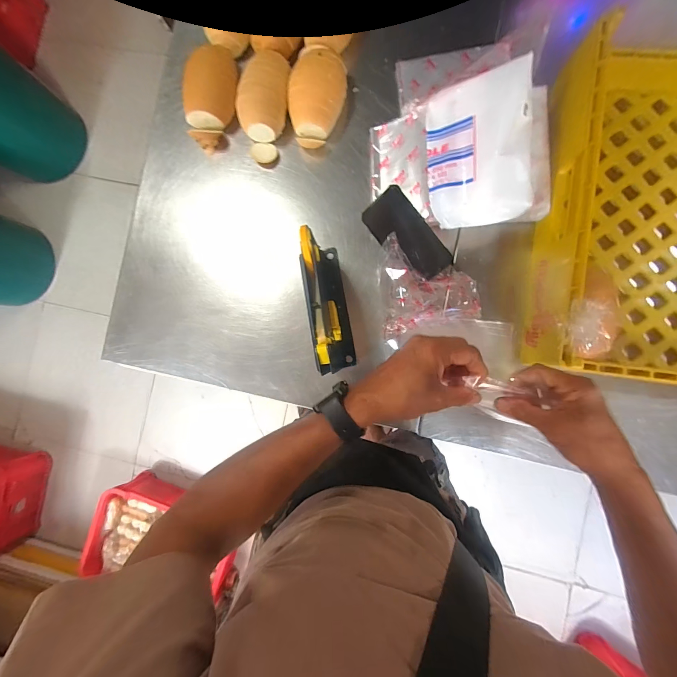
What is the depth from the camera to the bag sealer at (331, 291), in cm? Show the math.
Edges: (306, 225), (334, 373)
Physical size parallel to the image plane ≈ 23.7 cm
Size in the image = √((334 - 306)² + (373 - 225)²) = 151 px
Focal length ≈ 320 px
Distance = focal length × physical size / size in the image = 320 × 23.7 / 151 = 50.2 cm
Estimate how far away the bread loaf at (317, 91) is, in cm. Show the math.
Edges: (316, 45), (316, 149)
Physical size parallel to the image plane ≈ 18.3 cm
Size in the image = 149 - 45 = 104 px
Distance = focal length × physical size / size in the image = 320 × 18.3 / 104 = 56.3 cm
